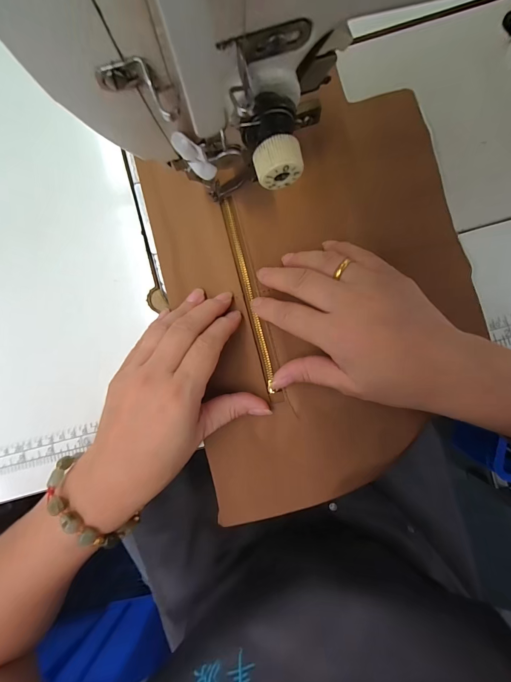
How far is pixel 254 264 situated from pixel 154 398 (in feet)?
0.43

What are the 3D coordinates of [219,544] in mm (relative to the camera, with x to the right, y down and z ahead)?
(-43, 248, 371)

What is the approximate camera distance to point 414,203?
0.791 feet

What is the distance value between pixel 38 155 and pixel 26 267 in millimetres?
145

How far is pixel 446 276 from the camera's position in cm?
24.0

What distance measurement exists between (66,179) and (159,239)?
0.941 ft

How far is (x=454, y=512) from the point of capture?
15.85 inches

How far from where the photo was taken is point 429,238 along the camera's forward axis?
24.0cm

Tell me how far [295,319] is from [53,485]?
0.20 m

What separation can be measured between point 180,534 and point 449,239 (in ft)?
1.42

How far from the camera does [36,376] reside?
17.62 inches

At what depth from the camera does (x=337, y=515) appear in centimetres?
36.0

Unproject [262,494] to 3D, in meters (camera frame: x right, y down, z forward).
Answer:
(0.005, 0.122, 0.243)

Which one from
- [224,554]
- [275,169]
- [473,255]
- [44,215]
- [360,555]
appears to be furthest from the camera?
[44,215]

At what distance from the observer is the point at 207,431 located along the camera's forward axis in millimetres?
227

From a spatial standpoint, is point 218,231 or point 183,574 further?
point 183,574

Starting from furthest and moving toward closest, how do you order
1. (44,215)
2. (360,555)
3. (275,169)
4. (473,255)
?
(44,215) > (360,555) > (473,255) > (275,169)

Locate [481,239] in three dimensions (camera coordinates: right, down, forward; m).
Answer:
(0.179, -0.080, 0.242)

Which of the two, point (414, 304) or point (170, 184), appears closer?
point (414, 304)

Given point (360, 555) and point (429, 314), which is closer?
point (429, 314)

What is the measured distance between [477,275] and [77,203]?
19.76 inches

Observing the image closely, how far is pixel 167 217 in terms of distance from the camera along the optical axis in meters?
0.26

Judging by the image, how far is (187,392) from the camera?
0.20m
